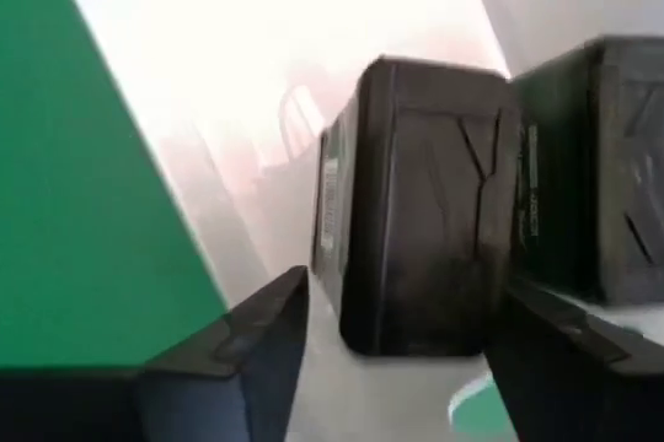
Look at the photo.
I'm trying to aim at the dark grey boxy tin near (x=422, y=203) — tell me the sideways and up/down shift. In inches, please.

right 0.1 inches and up 1.3 inches

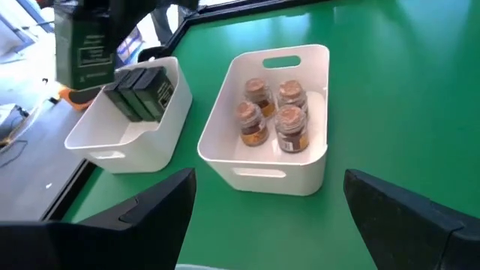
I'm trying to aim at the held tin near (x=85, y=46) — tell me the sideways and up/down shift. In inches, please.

left 7.0 inches and up 2.3 inches

